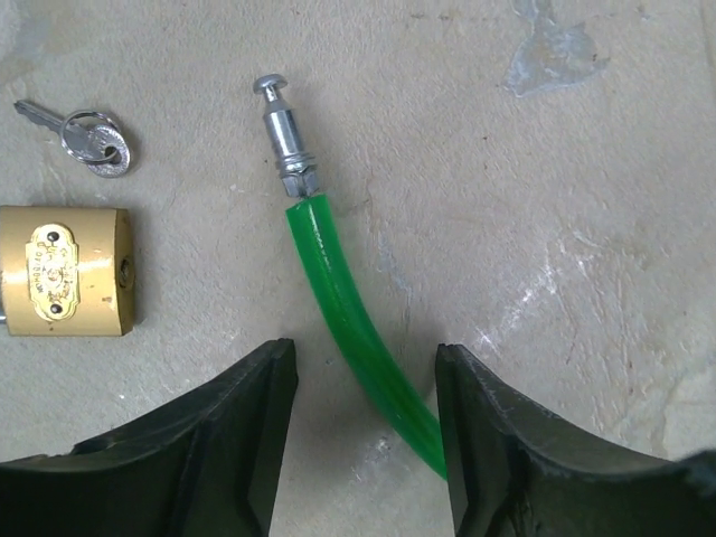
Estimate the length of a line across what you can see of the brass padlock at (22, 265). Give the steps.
Actual span ~ 3.5 cm
Endpoints: (22, 207), (22, 335)
Apparent span = 335 - 207 = 128 px
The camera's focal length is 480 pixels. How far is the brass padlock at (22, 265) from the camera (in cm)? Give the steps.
Depth = focal length * actual span / apparent span = 480 * 3.5 / 128 = 13.1 cm
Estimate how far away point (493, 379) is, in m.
0.10
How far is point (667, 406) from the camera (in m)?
0.17
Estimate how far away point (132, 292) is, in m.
0.14
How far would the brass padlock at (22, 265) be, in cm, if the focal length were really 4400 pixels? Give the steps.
Depth = focal length * actual span / apparent span = 4400 * 3.5 / 128 = 120.3 cm
